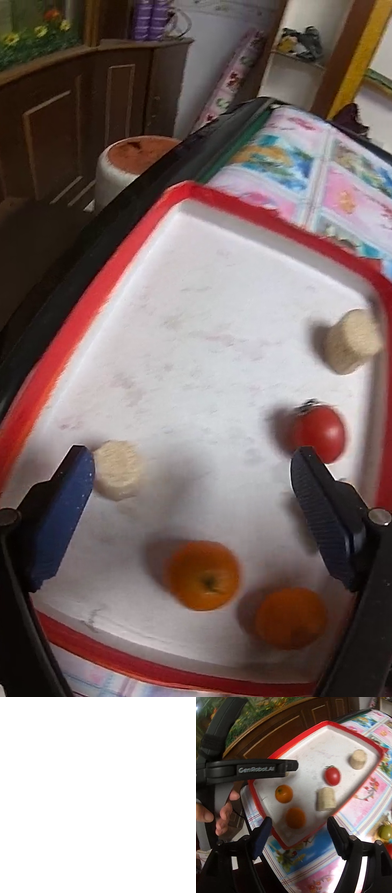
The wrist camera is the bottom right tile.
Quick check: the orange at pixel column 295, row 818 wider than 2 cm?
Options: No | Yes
Yes

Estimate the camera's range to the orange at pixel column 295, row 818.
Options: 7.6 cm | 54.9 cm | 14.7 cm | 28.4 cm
14.7 cm

